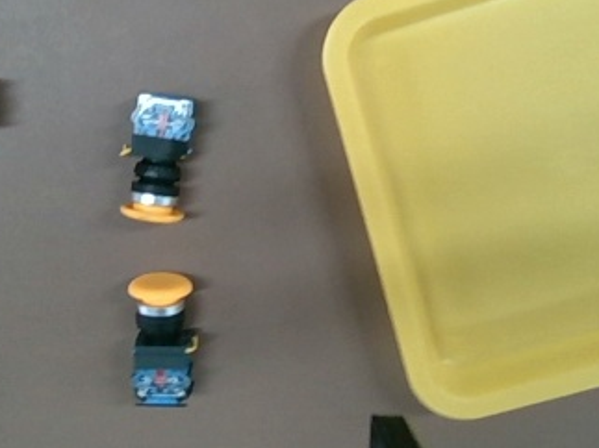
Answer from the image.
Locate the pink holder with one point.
I can't answer that: there isn't a pink holder in the photo.
Locate the yellow tray with one point.
(581, 147)
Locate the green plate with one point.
I can't spot any green plate.
